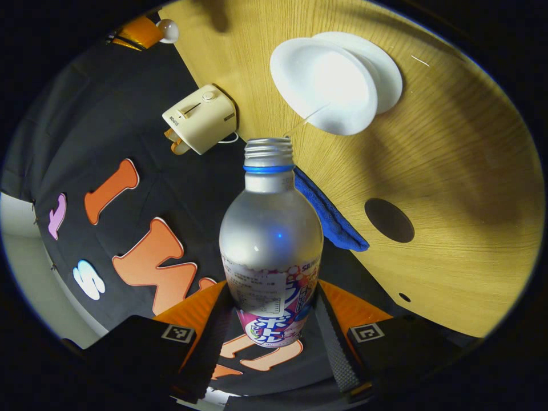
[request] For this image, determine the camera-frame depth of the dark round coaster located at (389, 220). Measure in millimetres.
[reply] Estimated at 226 millimetres.
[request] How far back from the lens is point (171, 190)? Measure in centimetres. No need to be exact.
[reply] I'd estimate 52 centimetres.
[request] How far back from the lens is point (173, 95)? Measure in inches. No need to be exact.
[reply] 16 inches, roughly.
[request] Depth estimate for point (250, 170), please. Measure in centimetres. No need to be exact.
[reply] Its depth is about 9 centimetres.
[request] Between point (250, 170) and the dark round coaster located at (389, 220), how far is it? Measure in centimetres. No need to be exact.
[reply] The distance is about 23 centimetres.
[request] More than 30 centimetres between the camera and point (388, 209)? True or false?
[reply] false
